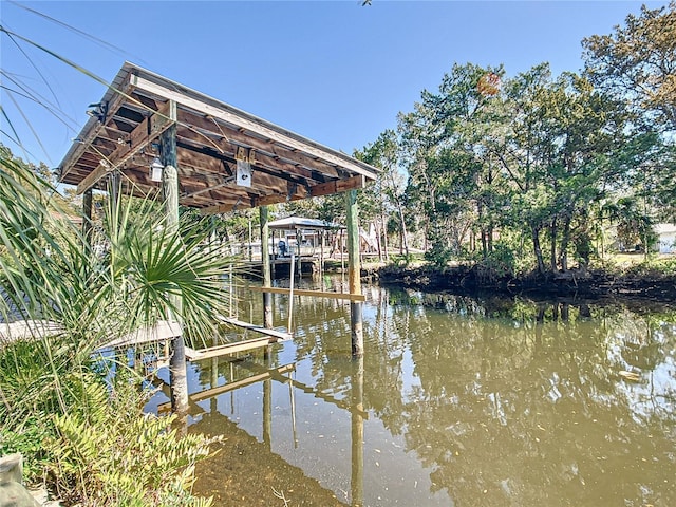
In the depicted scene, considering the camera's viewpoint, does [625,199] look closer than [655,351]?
No

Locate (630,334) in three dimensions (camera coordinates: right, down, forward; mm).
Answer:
(7288, 2016, 8125)

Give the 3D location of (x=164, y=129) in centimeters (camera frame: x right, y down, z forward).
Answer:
(-201, -144, 377)

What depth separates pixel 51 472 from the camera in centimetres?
189

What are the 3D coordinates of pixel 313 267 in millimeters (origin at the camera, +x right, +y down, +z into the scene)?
(-1931, 1109, 25328)

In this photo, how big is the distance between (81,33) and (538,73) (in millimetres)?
19543

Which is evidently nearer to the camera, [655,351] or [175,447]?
[175,447]

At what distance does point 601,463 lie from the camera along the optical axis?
11.2 ft

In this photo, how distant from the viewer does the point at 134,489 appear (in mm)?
1752

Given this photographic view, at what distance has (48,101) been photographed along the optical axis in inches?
32.7

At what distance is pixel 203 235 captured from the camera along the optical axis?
2451 mm

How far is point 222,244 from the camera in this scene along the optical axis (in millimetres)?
2754

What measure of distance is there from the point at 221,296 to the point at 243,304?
12.4 m

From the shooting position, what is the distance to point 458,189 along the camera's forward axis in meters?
17.9

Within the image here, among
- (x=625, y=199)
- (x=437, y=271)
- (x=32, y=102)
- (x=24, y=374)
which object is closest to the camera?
(x=32, y=102)

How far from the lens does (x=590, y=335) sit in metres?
8.15

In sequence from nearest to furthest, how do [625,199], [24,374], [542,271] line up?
[24,374] → [625,199] → [542,271]

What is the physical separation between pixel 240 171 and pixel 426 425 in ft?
15.1

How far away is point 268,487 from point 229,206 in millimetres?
7281

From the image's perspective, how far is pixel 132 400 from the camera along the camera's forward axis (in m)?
2.42

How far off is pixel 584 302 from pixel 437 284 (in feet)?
23.8

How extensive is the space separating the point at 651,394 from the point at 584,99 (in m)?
13.8
